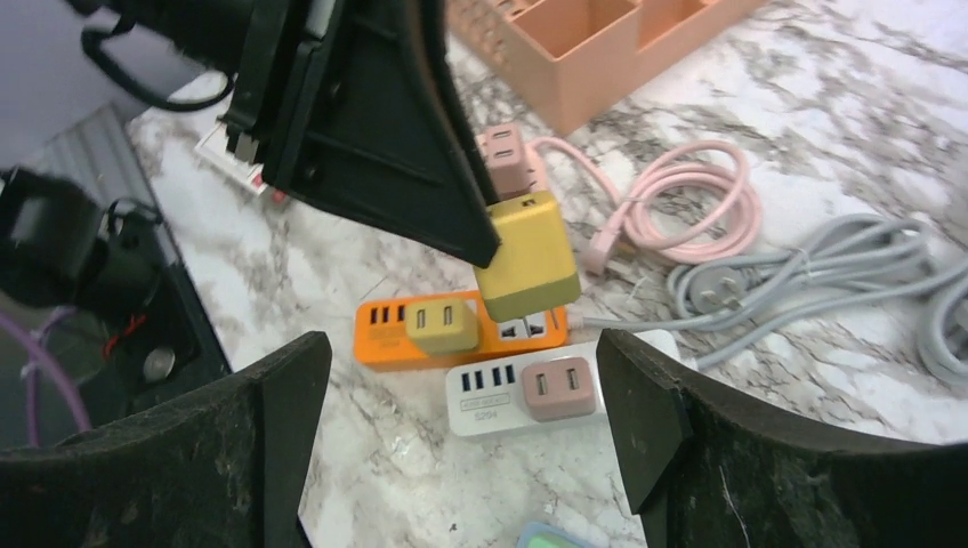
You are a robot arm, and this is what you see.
To line up with the orange power strip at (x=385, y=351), the gripper must shift left.
The orange power strip lies at roughly 362 millimeters from the camera.
